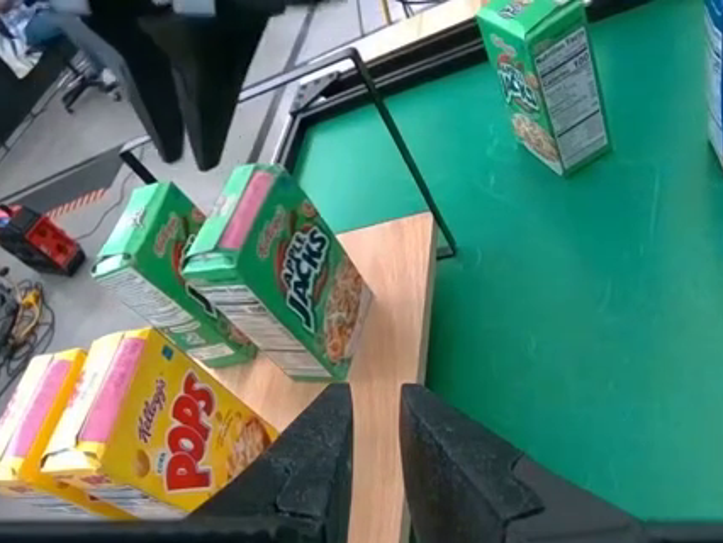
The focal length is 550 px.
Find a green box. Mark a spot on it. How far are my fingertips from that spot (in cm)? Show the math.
Where the fingertips would meet: at (376, 406), depth ≈ 11.0 cm
Green box: at (533, 31), depth ≈ 33.8 cm
Ahead = object depth − fingertip depth = 33.8 − 11.0 = 22.8 cm
Right of the fingertips ≈ 11.9 cm
Down from the fingertips ≈ -19.3 cm
Total distance = √(ahead² + right² + down²) = √(22.8² + 11.9² + (-19.3)²) = 32.2 cm
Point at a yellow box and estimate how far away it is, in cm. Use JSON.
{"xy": [5, 472], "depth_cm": 25.7}
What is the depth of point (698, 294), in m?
0.32
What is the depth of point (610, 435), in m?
0.29
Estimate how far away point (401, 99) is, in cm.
60.3
